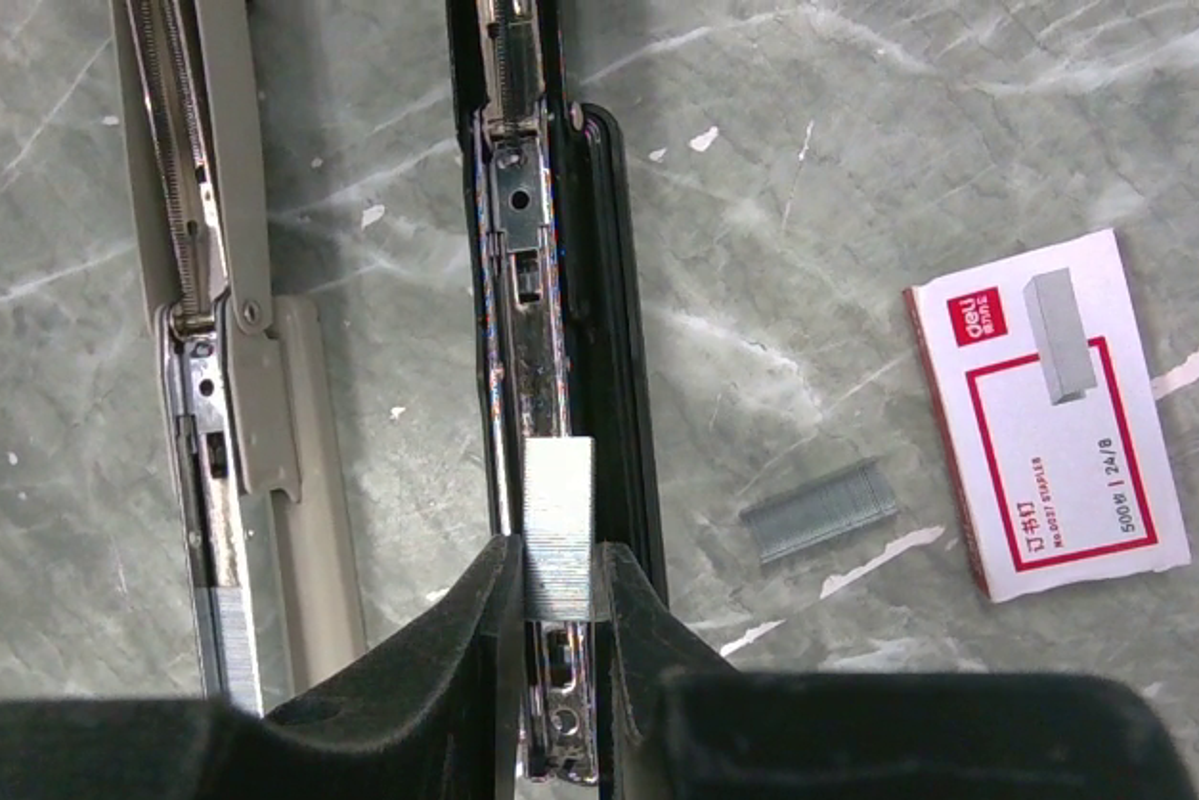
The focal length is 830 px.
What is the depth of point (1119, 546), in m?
0.17
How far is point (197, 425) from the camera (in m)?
0.19
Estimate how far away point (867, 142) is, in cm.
17.9
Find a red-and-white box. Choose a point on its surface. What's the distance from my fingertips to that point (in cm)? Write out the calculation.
Where the fingertips would meet: at (564, 560), depth: about 14.9 cm
Red-and-white box: at (1024, 320), depth: about 16.5 cm
Forward = object depth - fingertip depth = 16.5 - 14.9 = 1.6 cm
Right of the fingertips: about 9.1 cm
Down from the fingertips: about -4.6 cm
Total distance = sqrt(forward^2 + right^2 + down^2) = sqrt(1.6^2 + 9.1^2 + (-4.6)^2) = 10.3 cm
